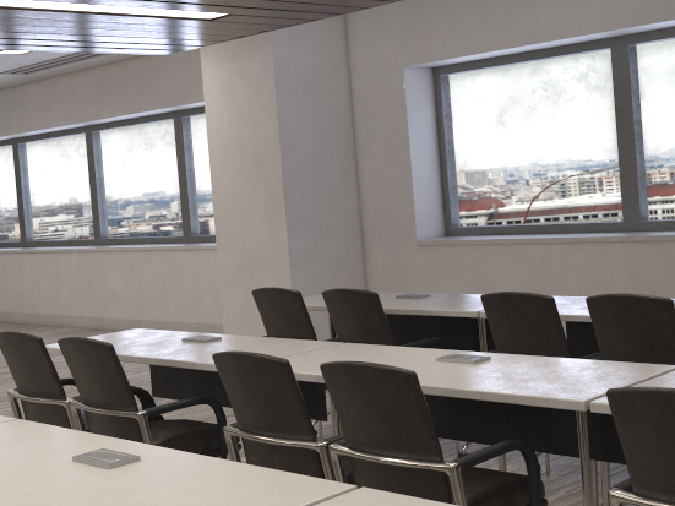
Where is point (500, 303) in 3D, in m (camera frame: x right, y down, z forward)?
(0.70, 0.21, 4.68)

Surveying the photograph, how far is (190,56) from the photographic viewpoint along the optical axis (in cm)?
1071

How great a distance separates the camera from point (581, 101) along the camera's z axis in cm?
816

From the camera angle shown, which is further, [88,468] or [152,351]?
[152,351]

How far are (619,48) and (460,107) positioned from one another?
1.55 meters

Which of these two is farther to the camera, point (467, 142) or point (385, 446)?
point (467, 142)

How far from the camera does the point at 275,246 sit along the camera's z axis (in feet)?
28.9

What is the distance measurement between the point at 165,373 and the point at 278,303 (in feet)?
2.23

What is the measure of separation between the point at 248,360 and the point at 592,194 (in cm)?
522

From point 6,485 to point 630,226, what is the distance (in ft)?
19.9

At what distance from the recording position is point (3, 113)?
13411mm

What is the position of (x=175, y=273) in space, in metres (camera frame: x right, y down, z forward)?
(-1.67, 0.21, 11.23)

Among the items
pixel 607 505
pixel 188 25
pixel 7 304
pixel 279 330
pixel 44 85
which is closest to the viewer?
pixel 607 505

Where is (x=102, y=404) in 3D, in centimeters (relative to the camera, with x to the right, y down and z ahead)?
(-93, 60, 432)

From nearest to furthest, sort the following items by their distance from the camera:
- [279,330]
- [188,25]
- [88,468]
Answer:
[88,468] → [279,330] → [188,25]

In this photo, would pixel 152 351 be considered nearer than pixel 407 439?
No

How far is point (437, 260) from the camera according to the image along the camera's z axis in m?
8.76

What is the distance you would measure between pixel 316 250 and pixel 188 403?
4.67 metres

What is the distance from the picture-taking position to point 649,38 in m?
7.66

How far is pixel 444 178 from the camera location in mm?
9099

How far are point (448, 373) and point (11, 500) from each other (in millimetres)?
1640

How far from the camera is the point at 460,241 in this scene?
8563 millimetres

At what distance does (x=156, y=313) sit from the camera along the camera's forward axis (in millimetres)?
11550
